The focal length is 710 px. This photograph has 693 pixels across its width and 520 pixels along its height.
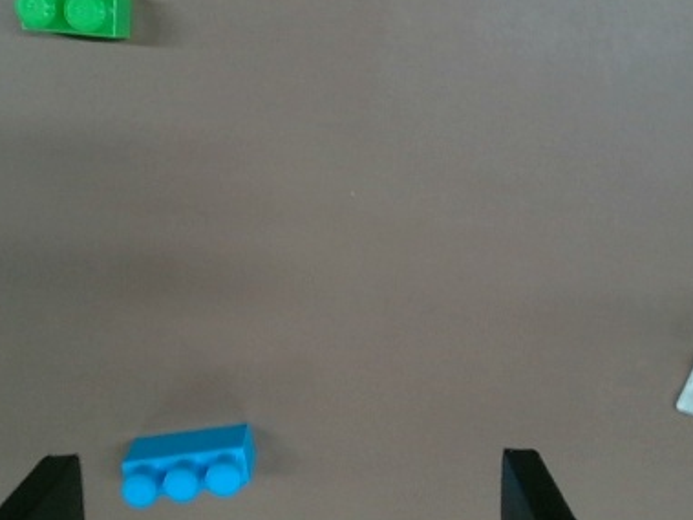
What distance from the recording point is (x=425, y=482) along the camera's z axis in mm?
611

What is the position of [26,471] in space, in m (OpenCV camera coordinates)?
(-0.265, 0.174, 0.598)

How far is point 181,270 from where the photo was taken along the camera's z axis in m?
0.551

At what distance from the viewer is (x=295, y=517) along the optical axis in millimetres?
618

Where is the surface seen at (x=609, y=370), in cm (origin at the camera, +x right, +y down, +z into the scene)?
(21.4, 8.9, 58.7)

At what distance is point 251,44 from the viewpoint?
50.3 cm

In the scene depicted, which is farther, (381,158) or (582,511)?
(582,511)

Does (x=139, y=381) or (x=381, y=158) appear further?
(x=139, y=381)

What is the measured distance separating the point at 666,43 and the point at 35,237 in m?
0.497

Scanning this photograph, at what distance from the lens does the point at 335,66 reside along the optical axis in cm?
50.9

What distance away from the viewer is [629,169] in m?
0.538

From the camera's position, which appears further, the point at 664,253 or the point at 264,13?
the point at 664,253

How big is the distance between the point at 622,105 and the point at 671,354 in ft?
0.687

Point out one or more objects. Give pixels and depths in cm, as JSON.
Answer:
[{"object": "blue brick", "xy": [185, 465], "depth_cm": 55.0}, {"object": "green brick", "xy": [75, 11], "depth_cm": 44.2}]

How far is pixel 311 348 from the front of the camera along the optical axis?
57.3 cm

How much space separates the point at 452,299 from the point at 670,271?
0.174 m

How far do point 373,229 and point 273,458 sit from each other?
8.30 inches

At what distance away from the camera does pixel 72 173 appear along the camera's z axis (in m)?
0.527
